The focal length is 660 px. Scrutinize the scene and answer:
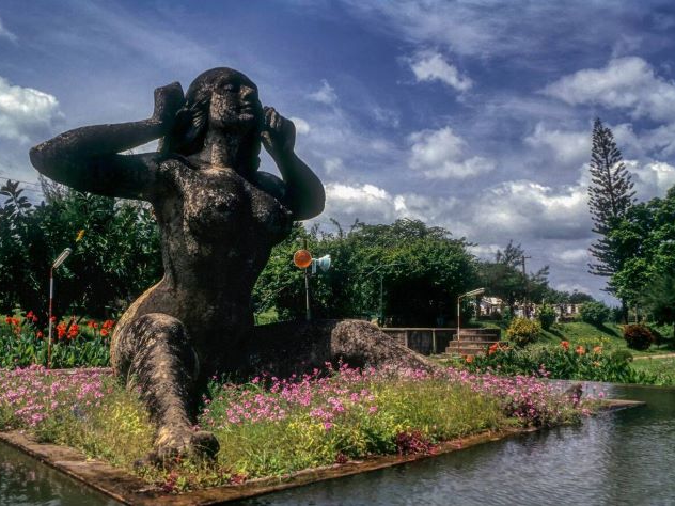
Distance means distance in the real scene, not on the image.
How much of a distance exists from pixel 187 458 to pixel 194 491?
7.8 inches

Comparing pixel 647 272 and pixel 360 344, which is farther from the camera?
pixel 647 272

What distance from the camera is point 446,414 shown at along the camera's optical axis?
4.86 metres

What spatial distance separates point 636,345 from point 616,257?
22334 millimetres

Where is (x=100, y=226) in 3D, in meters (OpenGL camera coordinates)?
(-4.39, 0.49, -12.18)

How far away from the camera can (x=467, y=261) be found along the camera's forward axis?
41744mm

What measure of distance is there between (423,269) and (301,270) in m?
14.0

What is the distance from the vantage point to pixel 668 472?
3.61 meters

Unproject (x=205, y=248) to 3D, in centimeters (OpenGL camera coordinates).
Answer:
(-105, 4, -526)

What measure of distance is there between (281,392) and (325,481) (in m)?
1.76

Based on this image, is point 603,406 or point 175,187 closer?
point 175,187

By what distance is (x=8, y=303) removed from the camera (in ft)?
37.7

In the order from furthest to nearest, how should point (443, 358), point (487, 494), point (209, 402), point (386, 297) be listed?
point (386, 297), point (443, 358), point (209, 402), point (487, 494)

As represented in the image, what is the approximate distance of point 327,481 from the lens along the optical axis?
3.45m

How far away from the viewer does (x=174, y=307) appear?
17.3ft

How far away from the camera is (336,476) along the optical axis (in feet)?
11.6

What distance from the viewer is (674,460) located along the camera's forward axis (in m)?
3.93

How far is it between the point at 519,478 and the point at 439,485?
455 mm

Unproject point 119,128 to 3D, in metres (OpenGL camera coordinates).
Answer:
(-1.71, 0.97, -5.14)

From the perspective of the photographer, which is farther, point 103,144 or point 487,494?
point 103,144

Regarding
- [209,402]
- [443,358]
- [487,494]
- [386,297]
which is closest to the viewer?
[487,494]

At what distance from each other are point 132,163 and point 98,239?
7.14 metres

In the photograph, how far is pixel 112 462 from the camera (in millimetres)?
3776
